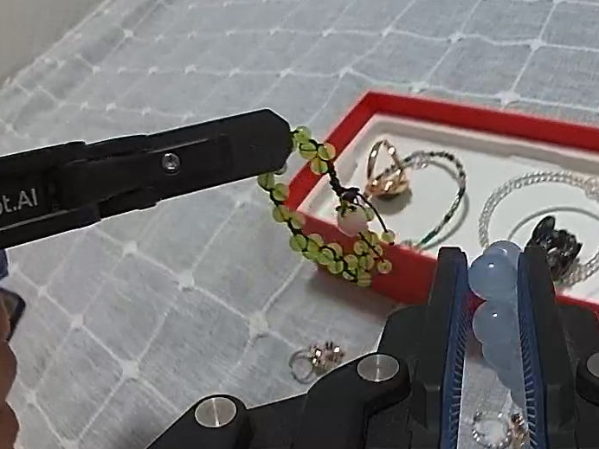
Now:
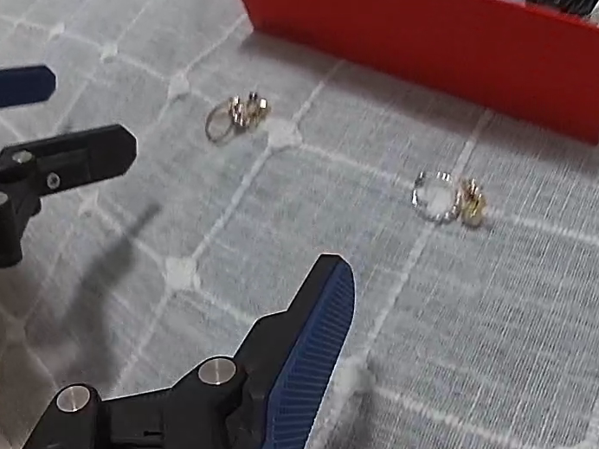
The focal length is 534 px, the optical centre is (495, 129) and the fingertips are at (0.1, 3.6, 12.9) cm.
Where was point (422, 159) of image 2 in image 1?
[477, 397]
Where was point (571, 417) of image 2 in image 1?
out of view
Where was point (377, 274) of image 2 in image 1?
out of view
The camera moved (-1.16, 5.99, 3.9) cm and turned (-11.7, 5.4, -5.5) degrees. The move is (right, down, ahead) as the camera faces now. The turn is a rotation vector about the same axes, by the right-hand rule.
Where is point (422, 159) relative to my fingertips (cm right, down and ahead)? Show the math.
In image 1: (477, 397)
Lens distortion: too large to triangulate
Depth ≈ 19.4 cm
Right of the camera = (x - centre x) * depth / focal length = (422 - 495) * 19.4 / 534 = -2.7 cm
Down from the camera = (y - centre y) * depth / focal length = (159 - 129) * 19.4 / 534 = 1.1 cm
From the fingertips = (right, down, depth) - fingertips = (-2.7, 1.1, 19.4) - (0.1, 3.6, 12.9) = (-2.8, -2.5, 6.5) cm
If I closed now, would that point be between the fingertips? no
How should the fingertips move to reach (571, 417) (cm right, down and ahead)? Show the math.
In image 1: out of view, so can't triangulate
Depth ≈ 13.5 cm
Right of the camera ≈ 2.2 cm
Down from the camera ≈ 8.2 cm
From the fingertips = (right, down, depth) - fingertips = (2.2, 8.2, 13.5) - (0.1, 3.6, 12.9) = (2.1, 4.6, 0.6) cm
If I closed now, would that point be between the fingertips? no
